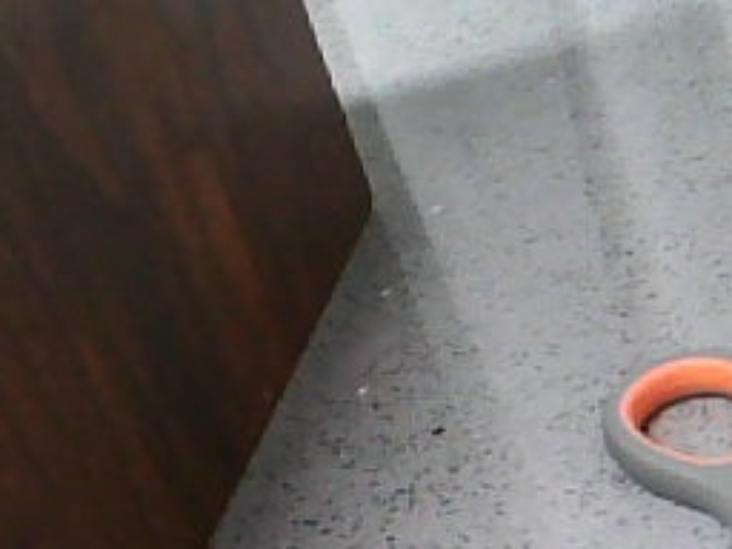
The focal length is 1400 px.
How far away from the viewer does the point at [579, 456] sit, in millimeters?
343
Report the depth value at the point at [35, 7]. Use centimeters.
32.5
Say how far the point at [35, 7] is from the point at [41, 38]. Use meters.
0.007
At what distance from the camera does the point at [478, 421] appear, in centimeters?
36.9
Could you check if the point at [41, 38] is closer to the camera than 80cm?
Yep
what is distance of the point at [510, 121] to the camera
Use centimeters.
52.4
